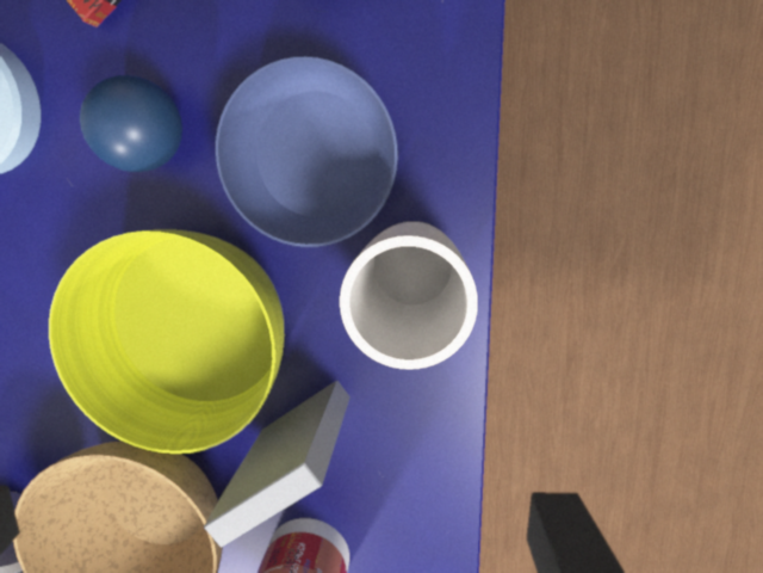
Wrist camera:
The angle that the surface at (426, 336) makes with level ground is 89 deg.
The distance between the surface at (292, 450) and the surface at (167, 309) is 0.140 meters.
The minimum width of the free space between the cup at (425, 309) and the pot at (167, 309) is 0.051 meters.
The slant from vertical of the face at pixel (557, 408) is 90 deg.
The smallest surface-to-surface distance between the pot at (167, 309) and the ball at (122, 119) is 0.036 meters.
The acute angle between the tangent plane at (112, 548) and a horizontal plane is 55 deg.
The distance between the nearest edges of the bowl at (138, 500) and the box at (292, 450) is 0.030 meters.
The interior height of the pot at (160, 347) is 0.053 meters.
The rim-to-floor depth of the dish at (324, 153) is 0.032 meters.
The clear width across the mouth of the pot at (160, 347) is 0.135 meters.
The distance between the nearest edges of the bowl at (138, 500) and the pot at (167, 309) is 0.007 meters.
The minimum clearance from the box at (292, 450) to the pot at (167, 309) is 0.021 meters.
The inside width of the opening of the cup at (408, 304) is 0.057 meters.
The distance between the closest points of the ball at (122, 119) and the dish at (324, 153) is 0.028 meters.
